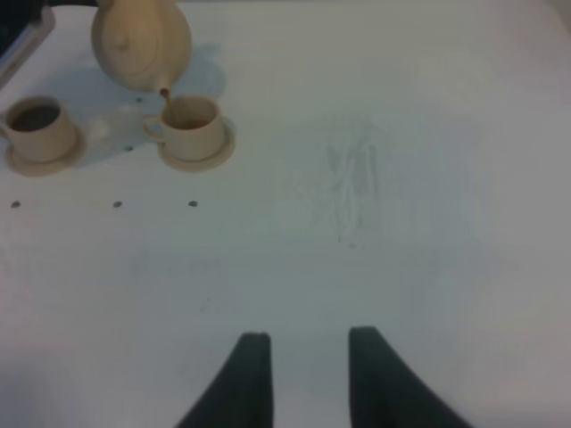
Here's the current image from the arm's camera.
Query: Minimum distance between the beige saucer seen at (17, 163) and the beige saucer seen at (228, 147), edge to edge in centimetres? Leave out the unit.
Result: 7
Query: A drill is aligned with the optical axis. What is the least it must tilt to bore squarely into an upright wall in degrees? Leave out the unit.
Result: 49
